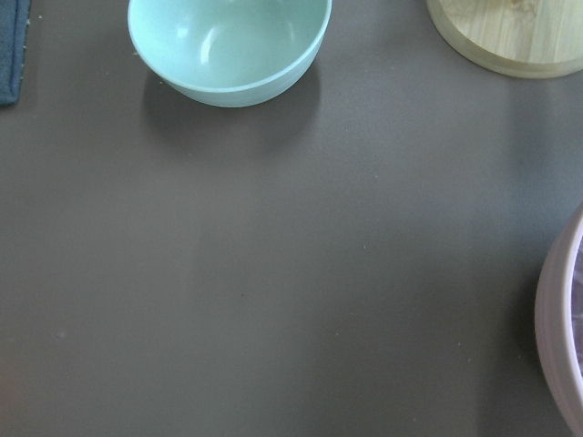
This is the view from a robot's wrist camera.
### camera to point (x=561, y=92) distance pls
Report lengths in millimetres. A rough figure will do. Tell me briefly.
The distance from the camera to point (x=561, y=92) is 303 mm.

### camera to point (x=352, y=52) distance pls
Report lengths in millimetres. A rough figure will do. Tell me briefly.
The distance from the camera to point (x=352, y=52) is 325 mm.

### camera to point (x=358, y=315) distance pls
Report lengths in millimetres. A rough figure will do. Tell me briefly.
The distance from the camera to point (x=358, y=315) is 273 mm.

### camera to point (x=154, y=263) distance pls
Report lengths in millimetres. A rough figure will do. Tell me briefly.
The distance from the camera to point (x=154, y=263) is 292 mm.

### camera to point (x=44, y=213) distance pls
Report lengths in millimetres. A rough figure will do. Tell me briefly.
The distance from the camera to point (x=44, y=213) is 308 mm.

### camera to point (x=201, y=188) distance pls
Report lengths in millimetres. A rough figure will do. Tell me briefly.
The distance from the camera to point (x=201, y=188) is 304 mm.

